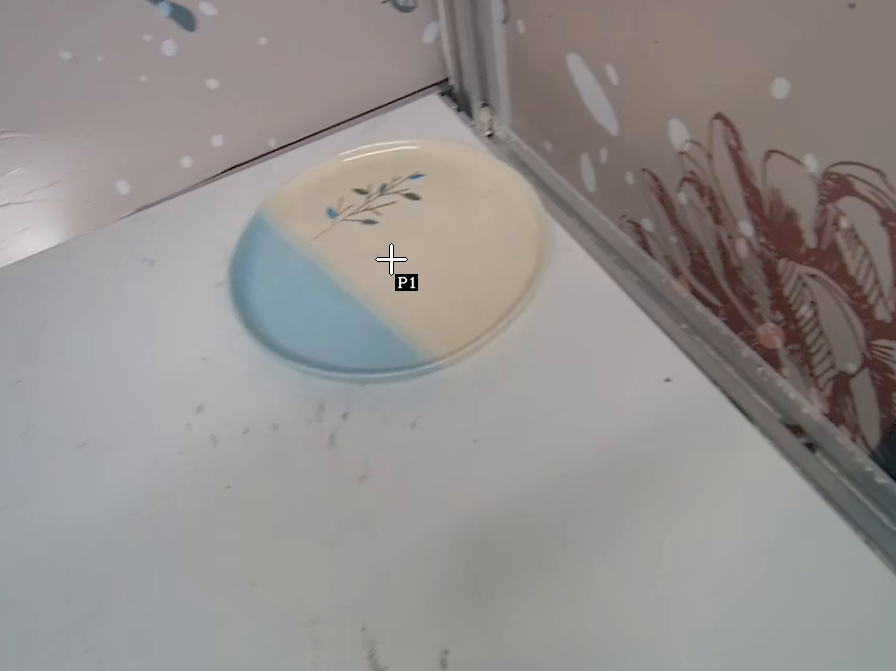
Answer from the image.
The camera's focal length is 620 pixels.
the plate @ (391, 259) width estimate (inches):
8.1
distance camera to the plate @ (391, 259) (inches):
15.8
